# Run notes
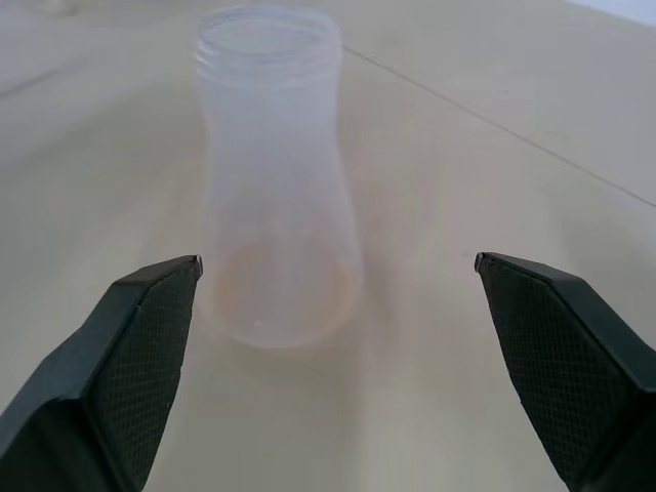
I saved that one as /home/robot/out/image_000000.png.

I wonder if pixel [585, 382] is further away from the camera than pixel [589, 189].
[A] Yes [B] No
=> [B]
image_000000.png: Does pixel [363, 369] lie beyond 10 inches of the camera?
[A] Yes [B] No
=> [B]
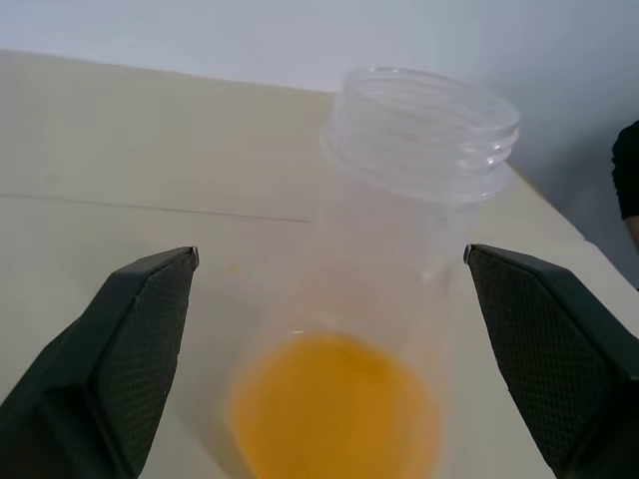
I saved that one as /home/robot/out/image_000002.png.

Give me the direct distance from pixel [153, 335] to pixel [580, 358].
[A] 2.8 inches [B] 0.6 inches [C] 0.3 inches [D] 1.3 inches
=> [A]
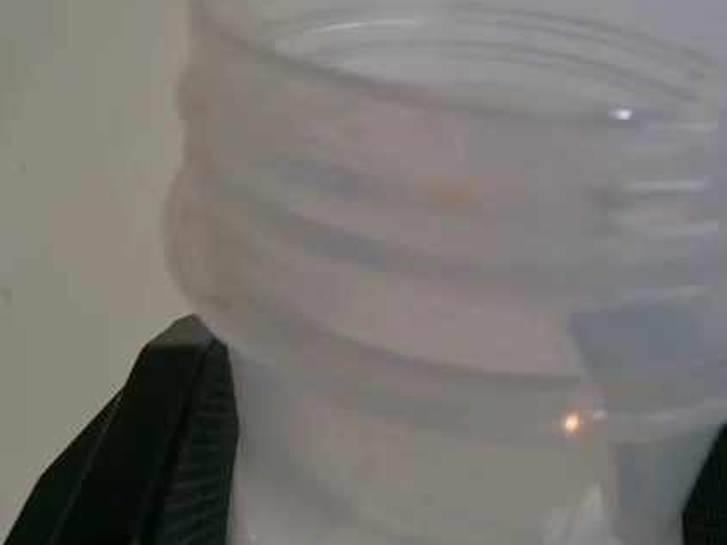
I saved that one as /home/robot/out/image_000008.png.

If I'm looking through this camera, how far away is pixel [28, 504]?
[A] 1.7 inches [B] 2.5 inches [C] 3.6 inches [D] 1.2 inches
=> [B]
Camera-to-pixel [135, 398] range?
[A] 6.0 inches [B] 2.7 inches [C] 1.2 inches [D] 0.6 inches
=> [B]
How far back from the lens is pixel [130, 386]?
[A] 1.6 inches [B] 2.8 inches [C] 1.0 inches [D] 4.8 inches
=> [B]
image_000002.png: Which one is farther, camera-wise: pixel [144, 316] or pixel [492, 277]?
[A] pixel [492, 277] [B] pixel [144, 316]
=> [A]
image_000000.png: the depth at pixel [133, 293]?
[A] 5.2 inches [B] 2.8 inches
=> [B]
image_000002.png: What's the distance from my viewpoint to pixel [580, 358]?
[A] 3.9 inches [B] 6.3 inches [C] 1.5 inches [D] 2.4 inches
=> [D]
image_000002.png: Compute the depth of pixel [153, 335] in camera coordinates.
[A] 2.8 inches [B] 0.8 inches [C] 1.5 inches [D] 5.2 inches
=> [A]
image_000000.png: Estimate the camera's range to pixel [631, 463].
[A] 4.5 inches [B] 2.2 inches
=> [B]
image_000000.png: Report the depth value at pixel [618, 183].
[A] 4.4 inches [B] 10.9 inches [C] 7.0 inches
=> [B]
